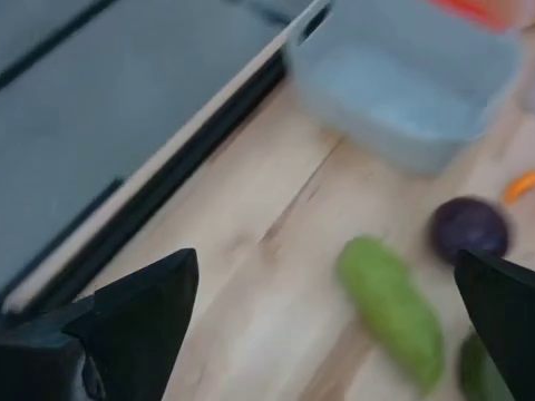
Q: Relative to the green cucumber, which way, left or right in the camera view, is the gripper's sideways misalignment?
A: left
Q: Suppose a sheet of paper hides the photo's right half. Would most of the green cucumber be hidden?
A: yes
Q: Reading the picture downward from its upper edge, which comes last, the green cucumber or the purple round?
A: the green cucumber
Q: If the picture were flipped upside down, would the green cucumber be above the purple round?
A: yes
